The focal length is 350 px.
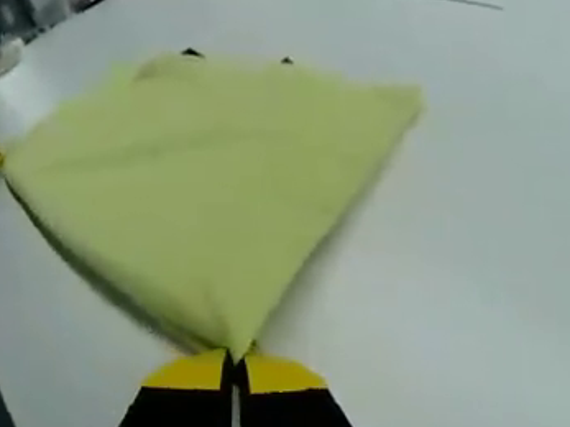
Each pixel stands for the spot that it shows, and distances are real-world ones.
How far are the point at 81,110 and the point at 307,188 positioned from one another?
0.272 meters

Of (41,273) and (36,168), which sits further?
(36,168)

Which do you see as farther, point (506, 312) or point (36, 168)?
point (36, 168)

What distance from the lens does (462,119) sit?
0.639 ft

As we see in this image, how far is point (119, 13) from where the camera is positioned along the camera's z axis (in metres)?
0.772

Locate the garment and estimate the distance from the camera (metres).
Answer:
(207,169), 0.199 metres

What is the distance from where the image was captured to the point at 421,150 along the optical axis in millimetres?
184

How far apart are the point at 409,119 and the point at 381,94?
0.102 feet

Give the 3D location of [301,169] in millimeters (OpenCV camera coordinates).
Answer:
(9, -23, 182)

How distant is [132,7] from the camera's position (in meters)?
0.776

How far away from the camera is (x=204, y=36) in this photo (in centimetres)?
39.7

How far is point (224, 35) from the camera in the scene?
382 mm

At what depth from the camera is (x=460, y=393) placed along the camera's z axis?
0.335 feet

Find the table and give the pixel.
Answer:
[536, 219]

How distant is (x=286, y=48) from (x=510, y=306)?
0.290 m

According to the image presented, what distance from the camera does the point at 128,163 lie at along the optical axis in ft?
0.743

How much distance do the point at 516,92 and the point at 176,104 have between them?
265 mm

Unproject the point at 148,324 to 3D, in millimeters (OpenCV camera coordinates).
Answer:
(-62, 52, 147)

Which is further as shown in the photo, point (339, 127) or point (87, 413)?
point (339, 127)
